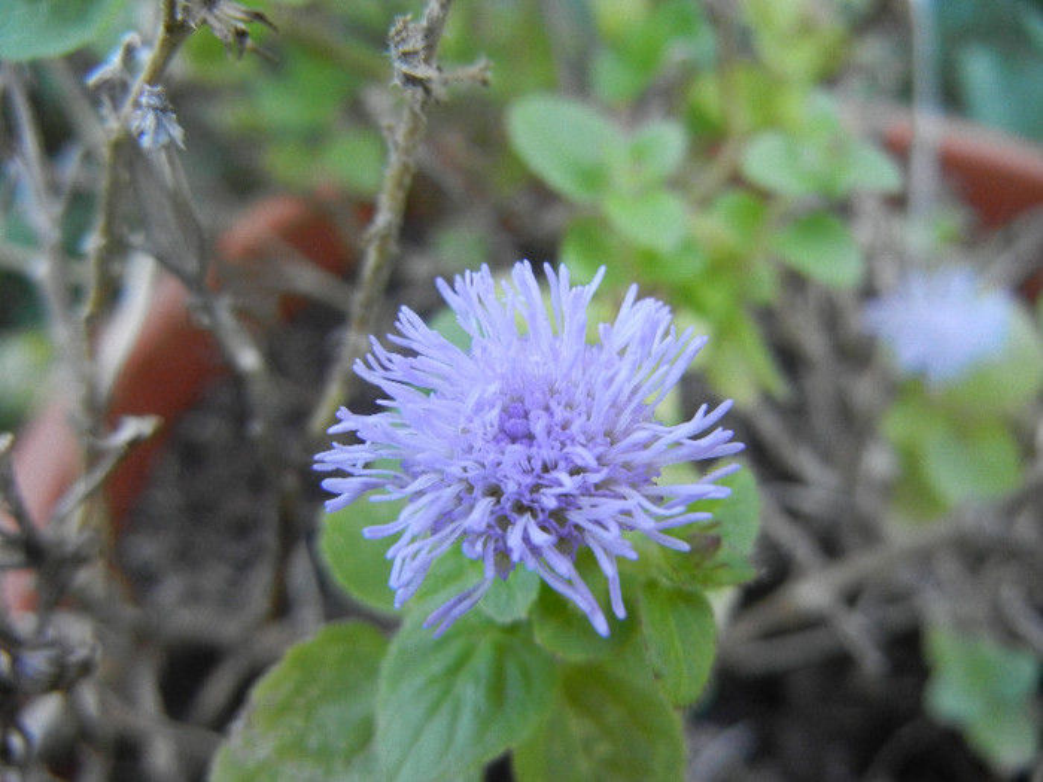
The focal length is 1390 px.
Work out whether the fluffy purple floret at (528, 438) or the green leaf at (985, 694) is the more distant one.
the green leaf
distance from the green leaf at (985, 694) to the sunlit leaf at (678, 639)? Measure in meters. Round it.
0.07 m
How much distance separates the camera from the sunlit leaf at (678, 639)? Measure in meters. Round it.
0.09 m
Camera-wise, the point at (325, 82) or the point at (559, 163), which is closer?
the point at (559, 163)
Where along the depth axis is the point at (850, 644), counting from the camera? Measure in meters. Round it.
0.16 m
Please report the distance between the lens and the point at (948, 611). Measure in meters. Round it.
0.16 m
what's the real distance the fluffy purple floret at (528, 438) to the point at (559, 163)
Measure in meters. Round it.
0.06 m
